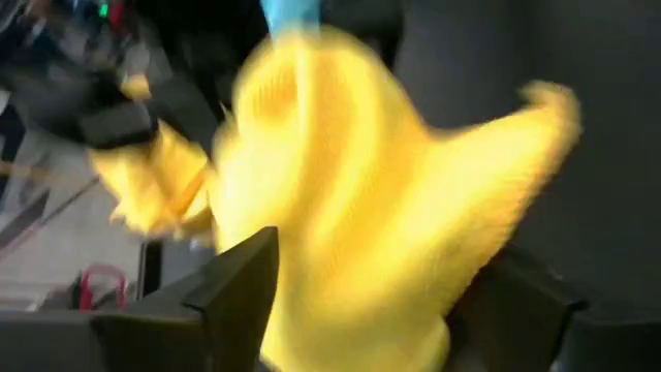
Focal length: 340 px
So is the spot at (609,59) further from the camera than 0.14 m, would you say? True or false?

True

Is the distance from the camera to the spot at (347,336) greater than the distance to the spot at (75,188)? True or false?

False

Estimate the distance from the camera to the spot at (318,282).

0.108 m

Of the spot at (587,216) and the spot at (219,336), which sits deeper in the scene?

The spot at (587,216)

